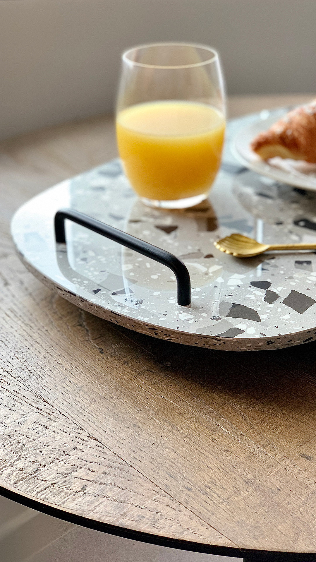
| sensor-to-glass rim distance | 60 centimetres. |
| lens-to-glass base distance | 61 centimetres. |
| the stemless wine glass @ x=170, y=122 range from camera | 59 centimetres. |
